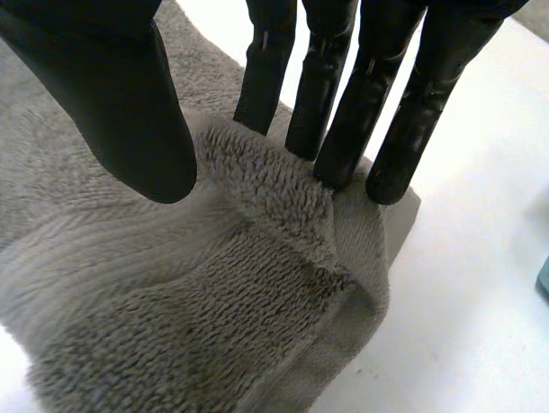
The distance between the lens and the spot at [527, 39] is 470 mm.
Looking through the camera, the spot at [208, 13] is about 273 mm away.
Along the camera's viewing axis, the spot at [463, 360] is 170 mm out.
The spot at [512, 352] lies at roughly 180 mm from the camera.
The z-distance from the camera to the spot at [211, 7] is 279 mm.
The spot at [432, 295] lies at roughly 186 mm from the camera.
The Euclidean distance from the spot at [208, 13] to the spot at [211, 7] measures 11 mm.
